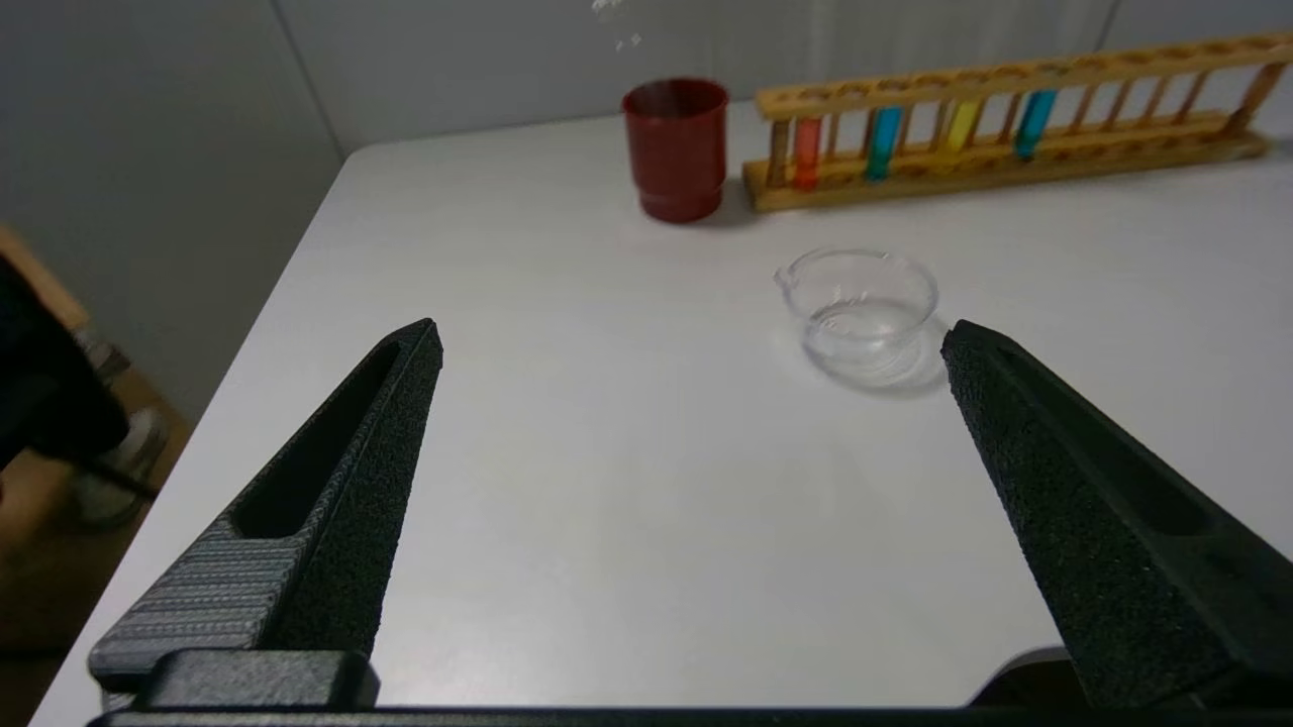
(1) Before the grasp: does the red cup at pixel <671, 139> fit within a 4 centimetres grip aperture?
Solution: no
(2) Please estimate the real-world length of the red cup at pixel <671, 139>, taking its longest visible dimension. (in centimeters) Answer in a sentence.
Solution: I'd put the red cup at pixel <671, 139> at 11.4 centimetres.
